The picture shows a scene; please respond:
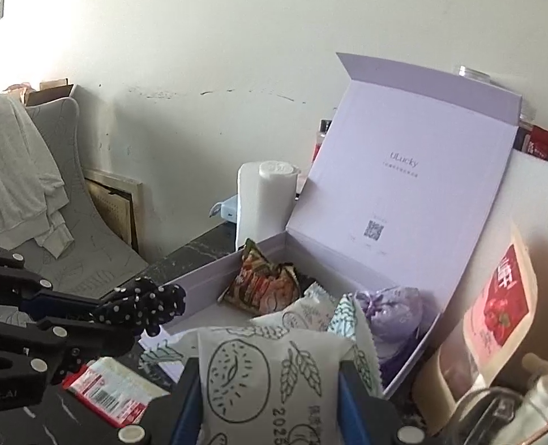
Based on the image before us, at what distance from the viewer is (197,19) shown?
0.69m

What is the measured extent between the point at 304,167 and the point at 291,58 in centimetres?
21.9

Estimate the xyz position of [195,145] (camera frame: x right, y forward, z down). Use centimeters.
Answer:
(-18.6, 81.2, -18.9)

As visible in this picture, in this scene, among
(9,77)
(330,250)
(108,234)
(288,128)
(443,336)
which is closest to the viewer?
(443,336)

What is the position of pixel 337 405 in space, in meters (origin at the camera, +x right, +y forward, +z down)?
(0.022, 0.104, 0.061)

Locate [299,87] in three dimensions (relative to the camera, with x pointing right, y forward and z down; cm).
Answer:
(4.8, 63.2, -26.0)

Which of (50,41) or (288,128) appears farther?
(50,41)

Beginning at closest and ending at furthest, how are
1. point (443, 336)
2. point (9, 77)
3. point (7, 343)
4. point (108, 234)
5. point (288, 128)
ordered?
point (7, 343), point (443, 336), point (288, 128), point (108, 234), point (9, 77)

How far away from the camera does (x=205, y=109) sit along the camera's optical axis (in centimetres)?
76.0

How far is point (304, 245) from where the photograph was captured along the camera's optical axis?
1.453 feet

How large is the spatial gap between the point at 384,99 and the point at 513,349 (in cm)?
32.9

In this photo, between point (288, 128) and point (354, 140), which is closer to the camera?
point (354, 140)

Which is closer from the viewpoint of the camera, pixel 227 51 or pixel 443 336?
pixel 443 336

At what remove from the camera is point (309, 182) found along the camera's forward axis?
451 mm

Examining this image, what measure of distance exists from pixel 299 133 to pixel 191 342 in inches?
23.39

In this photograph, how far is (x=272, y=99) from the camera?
67.0 centimetres

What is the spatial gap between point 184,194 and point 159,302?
0.74m

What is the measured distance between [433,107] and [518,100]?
0.11m

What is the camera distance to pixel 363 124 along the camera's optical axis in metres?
0.42

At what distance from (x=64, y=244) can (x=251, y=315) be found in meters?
0.73

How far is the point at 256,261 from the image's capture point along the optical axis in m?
0.39

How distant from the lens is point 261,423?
0.317 feet

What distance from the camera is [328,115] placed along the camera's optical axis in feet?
2.04
